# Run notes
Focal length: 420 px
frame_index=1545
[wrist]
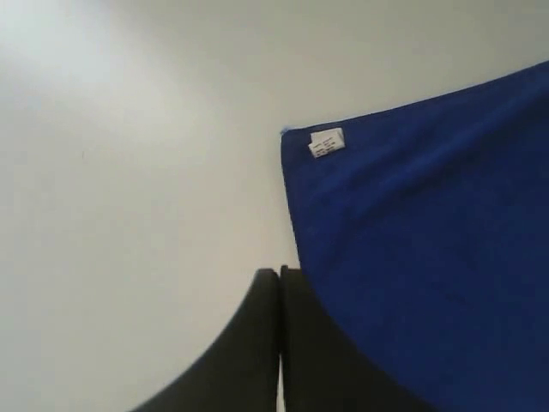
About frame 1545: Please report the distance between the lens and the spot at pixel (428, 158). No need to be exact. About 12 inches.
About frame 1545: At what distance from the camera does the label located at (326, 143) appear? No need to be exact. About 13 inches.
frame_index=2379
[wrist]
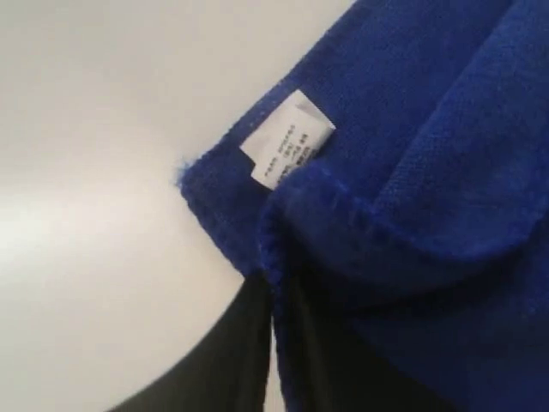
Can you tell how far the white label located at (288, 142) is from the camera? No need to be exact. About 5 inches.
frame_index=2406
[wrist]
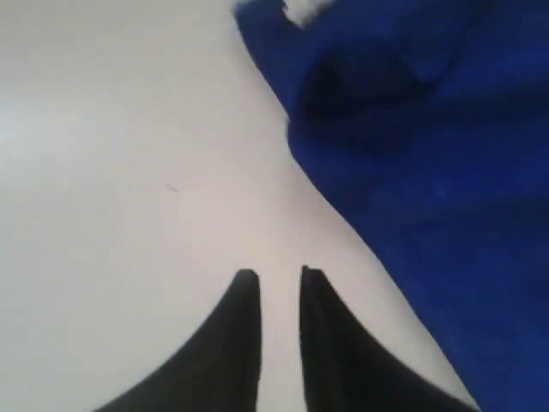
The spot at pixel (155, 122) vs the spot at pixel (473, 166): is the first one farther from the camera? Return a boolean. True
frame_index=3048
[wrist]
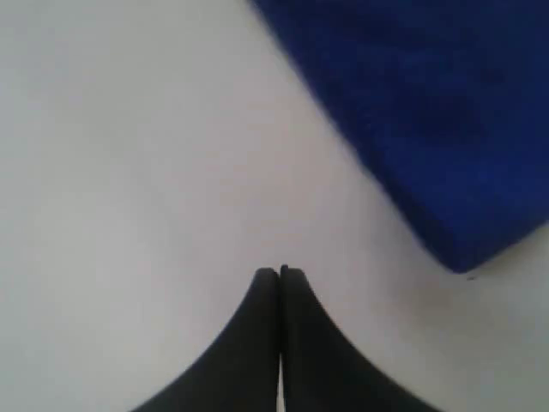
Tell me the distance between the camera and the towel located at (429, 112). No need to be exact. About 7 inches.
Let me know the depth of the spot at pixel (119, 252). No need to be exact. About 7 inches.
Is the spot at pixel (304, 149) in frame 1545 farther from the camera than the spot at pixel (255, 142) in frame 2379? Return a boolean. True
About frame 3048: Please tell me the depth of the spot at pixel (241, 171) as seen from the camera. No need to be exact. About 7 inches.
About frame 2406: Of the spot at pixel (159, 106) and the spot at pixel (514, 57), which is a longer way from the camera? The spot at pixel (159, 106).
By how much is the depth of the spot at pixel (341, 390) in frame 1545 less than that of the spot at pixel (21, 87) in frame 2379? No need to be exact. 4 inches.
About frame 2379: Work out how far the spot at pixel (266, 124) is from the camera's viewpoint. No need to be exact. About 5 inches.
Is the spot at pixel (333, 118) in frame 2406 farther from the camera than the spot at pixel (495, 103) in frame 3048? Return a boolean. True
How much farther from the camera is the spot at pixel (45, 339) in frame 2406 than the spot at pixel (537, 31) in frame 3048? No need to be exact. 3 inches.
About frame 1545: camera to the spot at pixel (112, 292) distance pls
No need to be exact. About 14 inches.
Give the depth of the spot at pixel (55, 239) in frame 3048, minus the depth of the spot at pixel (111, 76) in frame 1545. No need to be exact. -9 inches.
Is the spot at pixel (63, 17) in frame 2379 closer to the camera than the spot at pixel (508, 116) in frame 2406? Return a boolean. True
